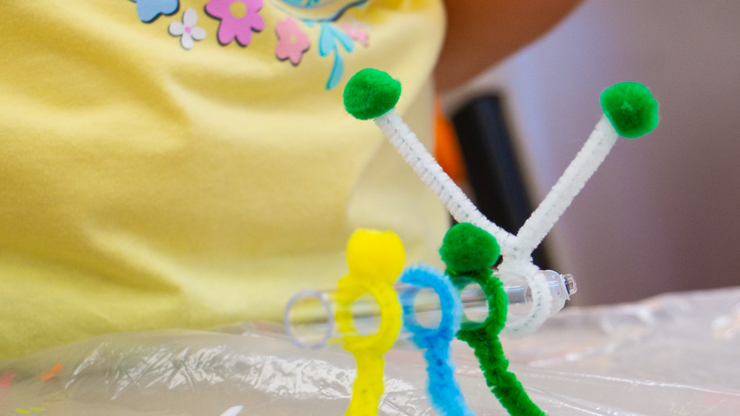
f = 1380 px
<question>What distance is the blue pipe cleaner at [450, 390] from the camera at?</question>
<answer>About 36 centimeters.</answer>
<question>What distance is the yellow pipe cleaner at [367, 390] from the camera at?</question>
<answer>About 35 centimeters.</answer>
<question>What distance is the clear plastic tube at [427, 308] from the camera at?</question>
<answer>About 36 centimeters.</answer>
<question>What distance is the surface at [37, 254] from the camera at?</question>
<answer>About 50 centimeters.</answer>
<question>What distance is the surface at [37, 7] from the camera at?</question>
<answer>About 49 centimeters.</answer>
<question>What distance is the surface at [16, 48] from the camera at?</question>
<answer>About 49 centimeters.</answer>
